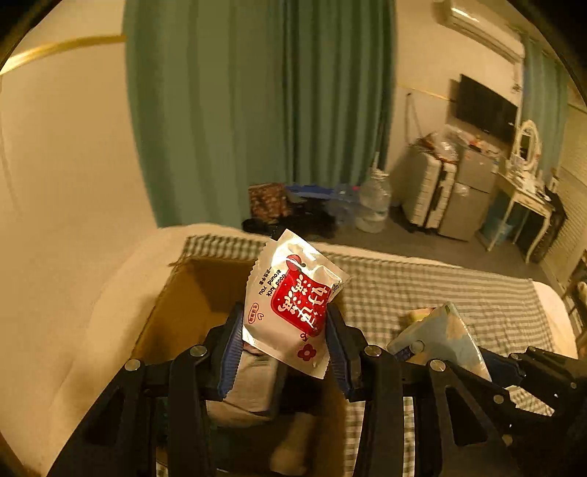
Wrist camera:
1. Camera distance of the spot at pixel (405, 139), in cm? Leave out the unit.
152.6
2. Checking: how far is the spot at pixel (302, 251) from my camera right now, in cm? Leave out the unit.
12.9
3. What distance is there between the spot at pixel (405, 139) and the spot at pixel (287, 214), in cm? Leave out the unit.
119.3
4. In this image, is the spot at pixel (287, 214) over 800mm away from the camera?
yes
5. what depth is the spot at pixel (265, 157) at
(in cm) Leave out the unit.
157.9
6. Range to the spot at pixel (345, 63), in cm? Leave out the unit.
129.8
